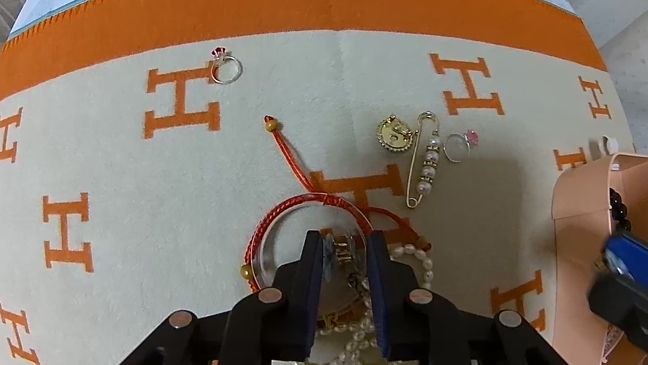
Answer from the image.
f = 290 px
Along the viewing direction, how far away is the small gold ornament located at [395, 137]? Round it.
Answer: 15 cm.
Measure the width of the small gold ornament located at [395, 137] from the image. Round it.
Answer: 2 cm.
